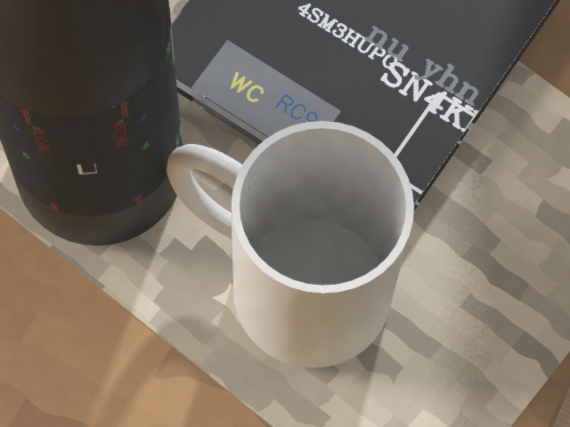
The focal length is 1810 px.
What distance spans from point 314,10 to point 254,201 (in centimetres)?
12.5

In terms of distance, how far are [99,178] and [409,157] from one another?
5.98 inches

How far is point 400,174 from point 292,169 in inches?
2.37

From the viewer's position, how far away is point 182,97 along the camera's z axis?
829mm

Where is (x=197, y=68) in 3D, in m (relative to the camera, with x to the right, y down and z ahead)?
(-0.040, -0.066, 0.816)

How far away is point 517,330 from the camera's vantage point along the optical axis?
0.796 metres

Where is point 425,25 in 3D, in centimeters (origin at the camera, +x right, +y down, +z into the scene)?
(6.4, -8.6, 82.5)

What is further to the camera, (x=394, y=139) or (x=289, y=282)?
(x=394, y=139)

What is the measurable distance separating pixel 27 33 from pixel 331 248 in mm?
229

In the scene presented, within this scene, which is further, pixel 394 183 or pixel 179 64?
pixel 179 64

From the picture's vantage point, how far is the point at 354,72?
0.817 m

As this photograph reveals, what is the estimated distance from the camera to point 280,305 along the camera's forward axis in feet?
2.333

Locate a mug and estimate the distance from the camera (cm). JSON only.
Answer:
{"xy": [307, 233], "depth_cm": 80.4}

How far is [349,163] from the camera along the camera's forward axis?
0.732 metres

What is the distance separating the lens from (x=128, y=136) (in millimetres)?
698

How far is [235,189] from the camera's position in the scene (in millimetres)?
694

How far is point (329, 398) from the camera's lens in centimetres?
78.4

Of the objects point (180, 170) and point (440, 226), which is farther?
point (440, 226)
